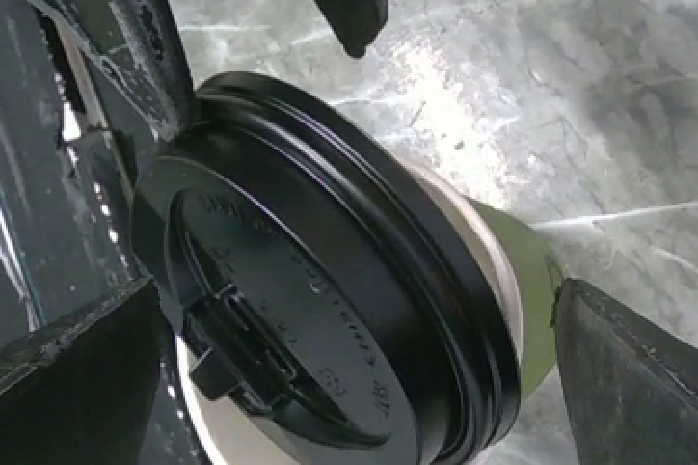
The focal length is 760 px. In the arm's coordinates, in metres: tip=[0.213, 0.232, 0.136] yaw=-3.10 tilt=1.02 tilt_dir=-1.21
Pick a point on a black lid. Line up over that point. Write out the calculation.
Black lid: at (328, 301)
Spot straight below the gripper: (357, 296)
Error right in the image ≈ 0.009 m (measured parallel to the ground, though from here the point appears left of the landing spot)
Error up in the image ≈ 0.000 m
Image right, in the arm's axes = (cos(yaw), sin(yaw)) = (cos(-3.10), sin(-3.10)) = (-0.999, -0.042)
Image up, in the arm's axes = (-sin(yaw), cos(yaw)) = (0.042, -0.999)
Move = error right × image right + error up × image up = 0.009 × (-0.999, -0.042) + 0.000 × (0.042, -0.999) = (-0.009, 0.000) m
New position = tip + move = (0.213, 0.232) + (-0.009, 0.000) = (0.204, 0.232) m
Distance to move = √((-0.009)² + 0.000²) = 0.009 m
Already lined up (within 0.02 m)? 0.009 < 0.02, so yes
